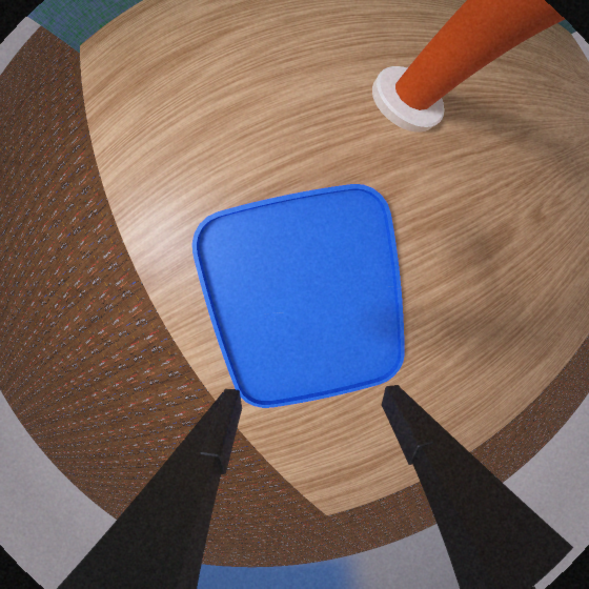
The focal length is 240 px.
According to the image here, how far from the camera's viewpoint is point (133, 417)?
4.189 feet

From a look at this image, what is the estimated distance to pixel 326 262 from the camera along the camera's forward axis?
243mm

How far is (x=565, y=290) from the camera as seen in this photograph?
26.9cm

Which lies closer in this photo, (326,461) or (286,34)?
(286,34)

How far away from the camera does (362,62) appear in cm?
18.7

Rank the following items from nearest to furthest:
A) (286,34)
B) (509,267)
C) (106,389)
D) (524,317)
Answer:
1. (286,34)
2. (509,267)
3. (524,317)
4. (106,389)

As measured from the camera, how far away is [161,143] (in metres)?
0.207

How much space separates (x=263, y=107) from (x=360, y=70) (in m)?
0.130

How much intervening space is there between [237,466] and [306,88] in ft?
6.352

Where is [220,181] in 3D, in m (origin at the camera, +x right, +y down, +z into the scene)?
(-0.077, -0.117, 0.222)

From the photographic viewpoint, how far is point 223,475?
1.422 meters

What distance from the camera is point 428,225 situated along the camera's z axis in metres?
0.239

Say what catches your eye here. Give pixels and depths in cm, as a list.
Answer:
- tray [304, 293]: 25.0 cm

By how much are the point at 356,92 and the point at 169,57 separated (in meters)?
0.249

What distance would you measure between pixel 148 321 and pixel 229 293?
112.7 centimetres

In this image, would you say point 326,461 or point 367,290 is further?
point 326,461

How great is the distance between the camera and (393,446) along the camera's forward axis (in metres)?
0.319

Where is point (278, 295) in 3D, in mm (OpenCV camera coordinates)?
(-17, 1, 250)
